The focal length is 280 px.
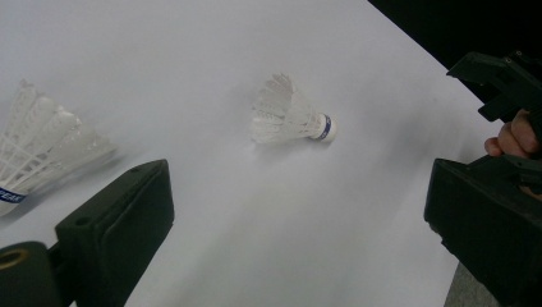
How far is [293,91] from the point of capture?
22.0 centimetres

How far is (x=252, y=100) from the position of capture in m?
0.277

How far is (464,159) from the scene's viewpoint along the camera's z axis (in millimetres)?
352

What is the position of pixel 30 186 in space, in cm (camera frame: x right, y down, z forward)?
(-14.6, 2.0, 16.6)

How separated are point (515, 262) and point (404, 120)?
30.9 cm

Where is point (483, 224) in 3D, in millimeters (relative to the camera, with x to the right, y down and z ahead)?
(52, 17, 68)

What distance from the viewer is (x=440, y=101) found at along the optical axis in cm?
38.3

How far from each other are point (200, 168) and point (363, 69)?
0.250m

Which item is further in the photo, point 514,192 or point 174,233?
point 174,233

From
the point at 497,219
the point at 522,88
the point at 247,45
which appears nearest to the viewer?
the point at 497,219

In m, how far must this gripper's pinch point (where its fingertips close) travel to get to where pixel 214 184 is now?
0.128

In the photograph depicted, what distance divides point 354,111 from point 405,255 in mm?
158

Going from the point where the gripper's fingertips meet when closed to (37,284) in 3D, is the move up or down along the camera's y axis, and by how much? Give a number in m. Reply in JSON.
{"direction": "down", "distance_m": 0.017}

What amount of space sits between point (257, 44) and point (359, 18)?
7.35 inches

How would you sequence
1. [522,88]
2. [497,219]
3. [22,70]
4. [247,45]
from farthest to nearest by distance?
[247,45], [522,88], [22,70], [497,219]

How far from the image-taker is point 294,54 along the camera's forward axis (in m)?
0.325

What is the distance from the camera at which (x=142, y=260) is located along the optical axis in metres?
0.075

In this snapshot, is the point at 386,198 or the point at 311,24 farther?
the point at 311,24

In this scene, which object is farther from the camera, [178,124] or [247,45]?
[247,45]

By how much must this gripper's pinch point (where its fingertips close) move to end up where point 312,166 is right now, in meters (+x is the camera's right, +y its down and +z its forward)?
(0.030, 0.005, 0.154)

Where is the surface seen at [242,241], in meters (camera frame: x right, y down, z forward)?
(-0.023, 0.068, 0.216)

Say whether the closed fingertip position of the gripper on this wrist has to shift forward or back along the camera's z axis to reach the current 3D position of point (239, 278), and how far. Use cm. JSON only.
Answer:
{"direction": "forward", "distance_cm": 9.1}

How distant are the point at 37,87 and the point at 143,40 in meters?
0.096

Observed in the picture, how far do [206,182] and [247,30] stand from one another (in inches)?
7.43

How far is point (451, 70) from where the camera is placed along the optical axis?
0.245 meters

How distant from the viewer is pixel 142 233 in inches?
2.95

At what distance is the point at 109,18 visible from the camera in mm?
258
